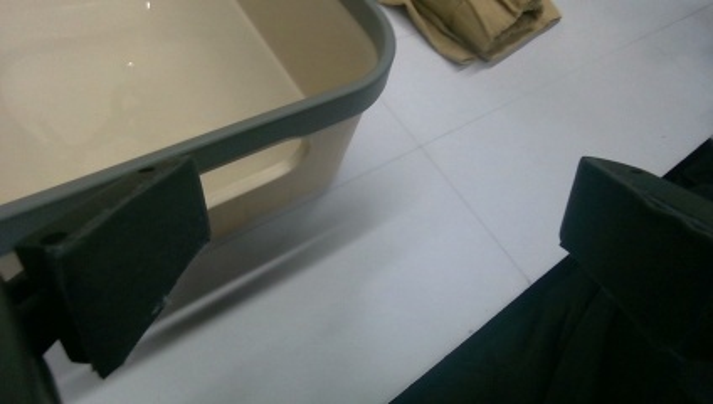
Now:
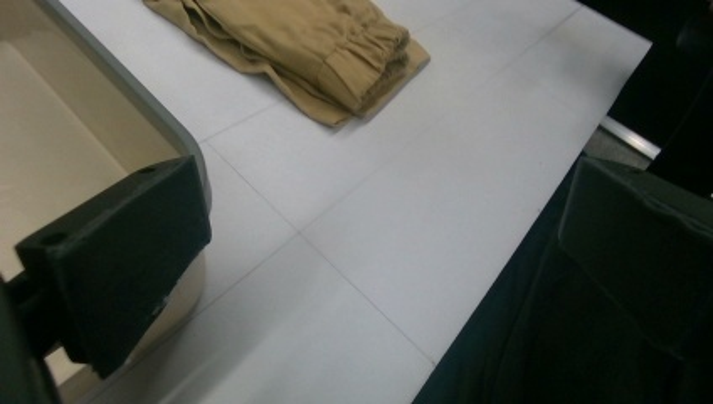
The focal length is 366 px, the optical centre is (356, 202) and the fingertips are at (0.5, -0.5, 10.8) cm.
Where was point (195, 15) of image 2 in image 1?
out of view
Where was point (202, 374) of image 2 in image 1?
[330, 236]
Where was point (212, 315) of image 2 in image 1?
[343, 194]
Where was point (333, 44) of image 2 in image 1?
out of view
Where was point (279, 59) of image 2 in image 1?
out of view
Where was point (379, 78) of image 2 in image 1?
[513, 23]
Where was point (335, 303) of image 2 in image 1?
[446, 211]
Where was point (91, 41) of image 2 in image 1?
out of view
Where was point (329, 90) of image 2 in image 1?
[461, 28]
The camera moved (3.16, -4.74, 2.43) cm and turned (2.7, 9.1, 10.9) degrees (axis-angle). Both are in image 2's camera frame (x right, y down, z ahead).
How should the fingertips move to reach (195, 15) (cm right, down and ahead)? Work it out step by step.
Same point in image 1: out of view, so can't triangulate
Depth by eye ≈ 29.1 cm
Right of the camera ≈ -12.9 cm
Down from the camera ≈ -15.0 cm
From the fingertips = (right, down, depth) - fingertips = (-12.9, -15.0, 29.1) - (0.5, -0.5, 10.8) = (-13.4, -14.5, 18.3) cm
Between the fingers? no
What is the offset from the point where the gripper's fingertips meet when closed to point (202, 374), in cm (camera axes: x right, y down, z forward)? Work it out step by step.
Same point in image 1: (330, 236)
Lens distortion: small
Corrected for the turn = (330, 236) rotated by (-2.7, -9.1, -10.9) degrees = (279, 264)
Shift in y = 264 - 374 = -110 px
Pixels from centre = 264 - 202 = 62 px
Depth = (focal length × move down - pixels from centre × move ahead) / shift = (366 × (-4.74) - 62 × 2.43) / (-110) = (-1734.84 - 150.66) / (-110) = -1885.5 / (-110) = 17.1 cm
Right of the camera = (x - centre x) × depth / focal length = (202 - 356) × 17.1 / 366 = -7.2 cm
Down from the camera = (y - centre y) × depth / focal length = (374 - 202) × 17.1 / 366 = 8.0 cm
From the fingertips = (right, down, depth) - fingertips = (-7.2, 8.0, 17.1) - (0.5, -0.5, 10.8) = (-7.7, 8.5, 6.3) cm
Between the fingers? no
